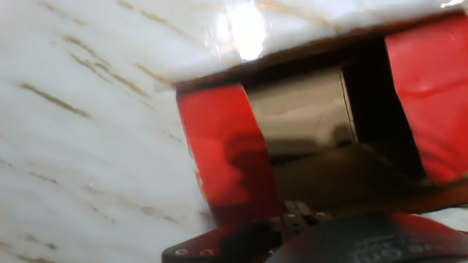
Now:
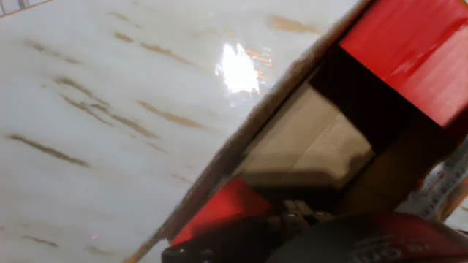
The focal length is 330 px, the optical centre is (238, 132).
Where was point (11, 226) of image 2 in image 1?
[19, 163]
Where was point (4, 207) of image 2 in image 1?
[13, 147]
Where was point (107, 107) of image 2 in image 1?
[108, 66]
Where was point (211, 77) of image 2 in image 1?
[200, 47]
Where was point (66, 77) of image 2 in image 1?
[72, 37]
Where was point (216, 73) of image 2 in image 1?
[206, 43]
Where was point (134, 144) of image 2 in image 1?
[129, 101]
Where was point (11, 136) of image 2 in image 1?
[22, 85]
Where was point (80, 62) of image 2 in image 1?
[86, 24]
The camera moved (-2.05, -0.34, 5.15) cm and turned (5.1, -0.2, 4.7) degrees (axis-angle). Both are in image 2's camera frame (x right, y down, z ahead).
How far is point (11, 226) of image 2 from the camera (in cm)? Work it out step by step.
In image 1: (19, 163)
Lens distortion: small
Corrected for the turn = (19, 163) rotated by (-5.1, 0.2, -4.7) degrees = (22, 211)
Shift in y = 211 - 226 = -15 px
Pixels from centre = 211 - 132 = 79 px
Depth = (focal length * move down - pixels from centre * move ahead) / shift = (330 * (-0.34) - 79 * 5.15) / (-15) = (-112.2 - 406.85) / (-15) = -519.05 / (-15) = 34.6 cm
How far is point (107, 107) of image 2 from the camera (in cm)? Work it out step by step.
In image 1: (108, 66)
Lens distortion: small
Corrected for the turn = (108, 66) rotated by (-5.1, 0.2, -4.7) degrees = (107, 107)
Shift in x = 107 - 107 = 0 px, too small to triangulate
Depth: about 34.4 cm
